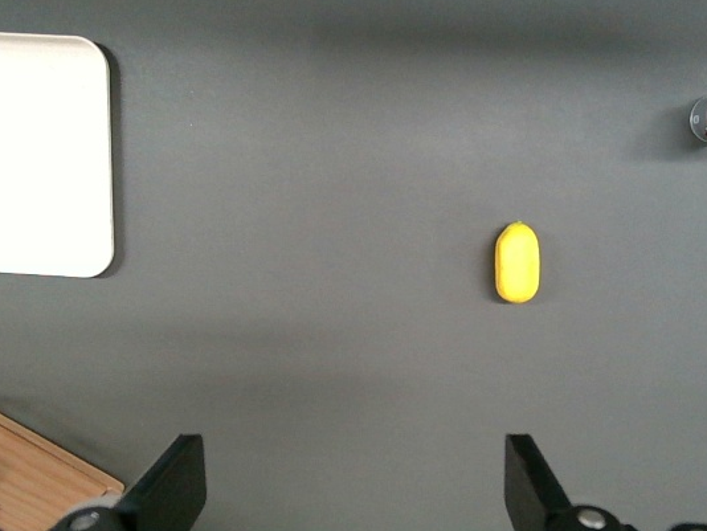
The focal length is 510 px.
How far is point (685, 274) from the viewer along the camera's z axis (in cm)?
55.6

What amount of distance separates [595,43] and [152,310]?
58.0 centimetres

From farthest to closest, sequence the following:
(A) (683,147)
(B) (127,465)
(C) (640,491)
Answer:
(B) (127,465) > (C) (640,491) > (A) (683,147)

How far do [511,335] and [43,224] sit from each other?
559 mm

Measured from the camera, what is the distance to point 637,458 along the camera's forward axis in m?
0.59

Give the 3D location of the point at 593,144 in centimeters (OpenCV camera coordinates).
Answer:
(26.3, -13.2, 54.4)

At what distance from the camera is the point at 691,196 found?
0.54m

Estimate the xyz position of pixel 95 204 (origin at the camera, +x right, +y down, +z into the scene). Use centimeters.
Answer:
(-29.5, -7.0, 60.0)

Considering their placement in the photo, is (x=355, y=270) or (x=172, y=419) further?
(x=172, y=419)

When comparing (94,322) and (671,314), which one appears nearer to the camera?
(671,314)

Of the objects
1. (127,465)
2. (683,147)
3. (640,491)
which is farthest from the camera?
(127,465)

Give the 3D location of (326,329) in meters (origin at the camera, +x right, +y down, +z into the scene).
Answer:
(-0.031, 0.074, 0.599)

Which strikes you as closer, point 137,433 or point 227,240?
point 227,240

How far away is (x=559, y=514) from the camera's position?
0.319 ft

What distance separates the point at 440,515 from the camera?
622mm

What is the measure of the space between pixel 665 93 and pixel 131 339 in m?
0.67

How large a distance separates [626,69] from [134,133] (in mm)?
545

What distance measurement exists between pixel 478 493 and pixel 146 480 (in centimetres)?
58.4

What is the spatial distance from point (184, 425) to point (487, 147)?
0.49 meters

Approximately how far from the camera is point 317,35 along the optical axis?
55.2 centimetres

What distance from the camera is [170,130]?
1.905 feet

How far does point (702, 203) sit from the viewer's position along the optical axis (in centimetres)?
54.3

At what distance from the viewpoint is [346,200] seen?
1.890ft
